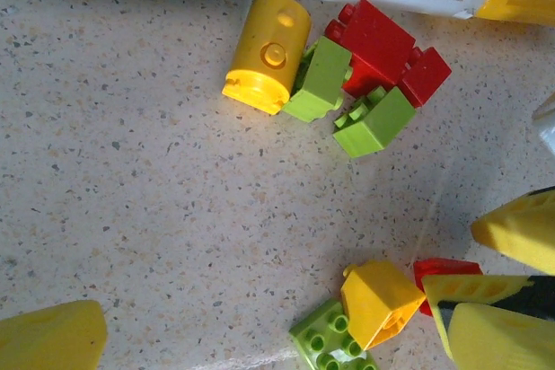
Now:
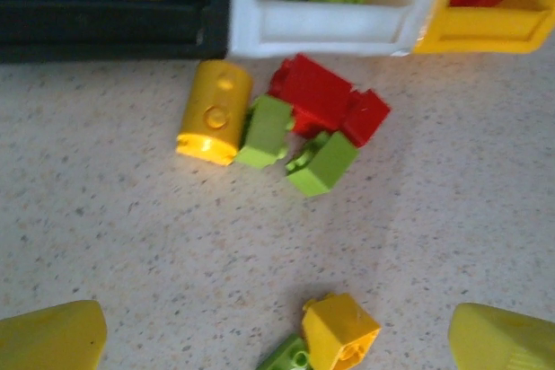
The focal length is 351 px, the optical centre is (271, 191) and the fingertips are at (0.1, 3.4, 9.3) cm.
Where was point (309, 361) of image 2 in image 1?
[348, 327]
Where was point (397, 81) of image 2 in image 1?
[450, 49]
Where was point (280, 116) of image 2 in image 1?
[341, 62]
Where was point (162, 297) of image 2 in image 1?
[196, 247]
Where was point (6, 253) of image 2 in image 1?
[35, 181]
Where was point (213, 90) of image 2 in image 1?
[272, 25]
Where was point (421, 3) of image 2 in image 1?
out of view
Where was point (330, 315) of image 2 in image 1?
[375, 279]
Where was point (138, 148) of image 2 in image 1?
[182, 85]
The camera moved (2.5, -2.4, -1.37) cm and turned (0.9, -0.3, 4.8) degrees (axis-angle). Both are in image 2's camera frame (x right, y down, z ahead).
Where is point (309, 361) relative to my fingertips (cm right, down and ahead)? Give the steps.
Same point in image 1: (348, 327)
Lens distortion: small
Corrected for the turn = (348, 327) rotated by (-0.9, 0.3, -4.8) degrees = (362, 326)
Shift in x = 362 − 309 = 53 px
Pixels from centre = 362 − 271 = 91 px
Depth = (focal length × move right − pixels from centre × move ahead) ÷ shift = (351 × 2.5 − 91 × (-1.37)) ÷ 53 = (877.5 − (-124.67)) ÷ 53 = 1002.17 ÷ 53 = 18.9 cm
Right of the camera = (x − centre x) × depth ÷ focal length = (309 − 271) × 18.9 ÷ 351 = 2.0 cm
Down from the camera = (y − centre y) × depth ÷ focal length = (361 − 191) × 18.9 ÷ 351 = 9.2 cm
Offset = (right, down, depth) − fingertips = (2.0, 9.2, 18.9) − (0.1, 3.4, 9.3) = (1.9, 5.8, 9.6) cm
Between the fingers? no
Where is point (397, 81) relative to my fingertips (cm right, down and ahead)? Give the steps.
Same point in image 1: (450, 49)
Lens distortion: small
Corrected for the turn = (450, 49) rotated by (-0.9, 0.3, -4.8) degrees = (439, 41)
Shift in x = 439 − 397 = 42 px
Pixels from centre = 439 − 271 = 168 px
Depth = (focal length × move right − pixels from centre × move ahead) ÷ shift = (351 × 2.5 − 168 × (-1.37)) ÷ 42 = (877.5 − (-230.16)) ÷ 42 = 1107.66 ÷ 42 = 26.4 cm
Right of the camera ≈ 9.6 cm
Down from the camera ≈ -8.4 cm
Offset = (right, down, depth) − fingertips = (9.6, -8.4, 26.4) − (0.1, 3.4, 9.3) = (9.5, -11.8, 17.1) cm
Between the fingers? no
